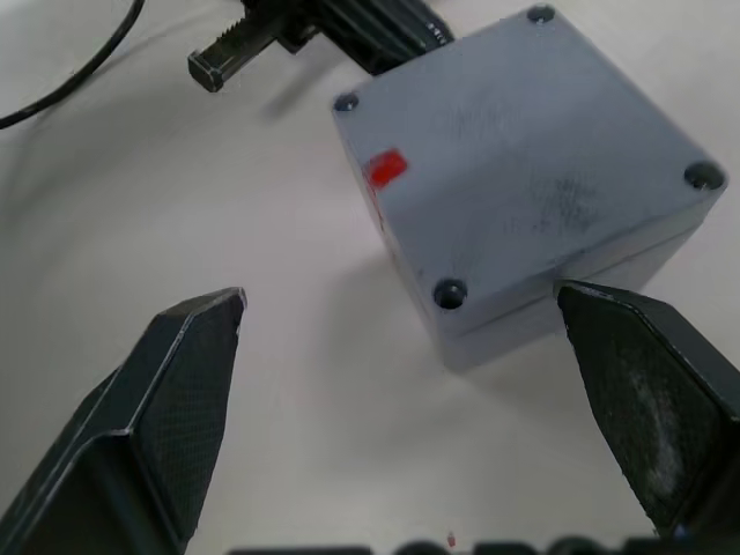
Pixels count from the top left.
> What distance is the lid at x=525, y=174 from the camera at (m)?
around 0.106 m
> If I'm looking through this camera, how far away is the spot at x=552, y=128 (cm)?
around 11.0 cm
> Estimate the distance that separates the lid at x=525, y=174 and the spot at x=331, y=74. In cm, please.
around 13.9 cm
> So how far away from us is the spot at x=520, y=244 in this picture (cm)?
around 10.0 cm
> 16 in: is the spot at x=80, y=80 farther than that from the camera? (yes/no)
no
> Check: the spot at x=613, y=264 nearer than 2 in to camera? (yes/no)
no
